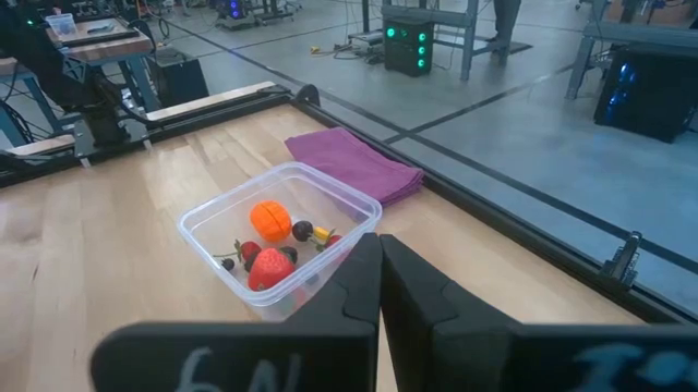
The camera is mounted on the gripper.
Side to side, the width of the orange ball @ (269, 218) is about 4.0 centimetres.
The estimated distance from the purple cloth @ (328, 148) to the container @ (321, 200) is 17.2 centimetres.
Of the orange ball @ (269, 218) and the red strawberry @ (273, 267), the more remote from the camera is the orange ball.
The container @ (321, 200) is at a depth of 44.6 centimetres.
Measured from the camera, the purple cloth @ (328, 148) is 59.6 centimetres away.
